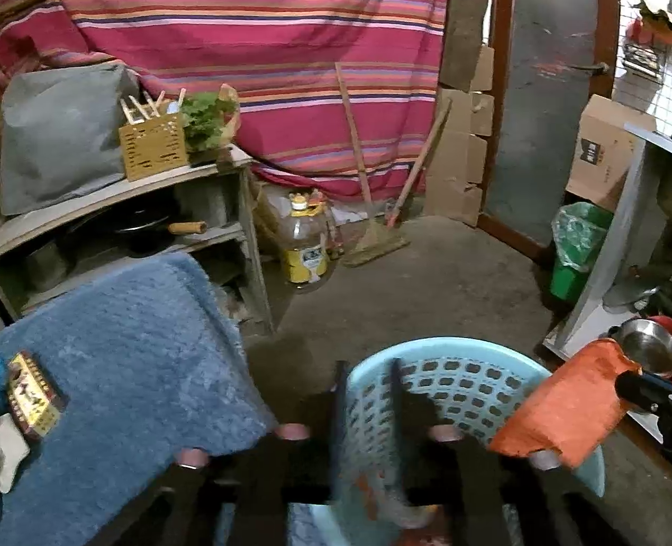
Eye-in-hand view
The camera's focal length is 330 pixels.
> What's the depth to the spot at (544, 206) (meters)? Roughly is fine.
1.22 meters
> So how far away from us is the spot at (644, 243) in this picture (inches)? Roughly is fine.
30 inches
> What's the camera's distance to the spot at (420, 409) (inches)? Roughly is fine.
3 inches
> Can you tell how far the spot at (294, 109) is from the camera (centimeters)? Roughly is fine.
111 centimeters
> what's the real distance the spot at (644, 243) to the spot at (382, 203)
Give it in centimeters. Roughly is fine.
114 centimeters
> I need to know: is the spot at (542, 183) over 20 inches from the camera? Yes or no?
yes
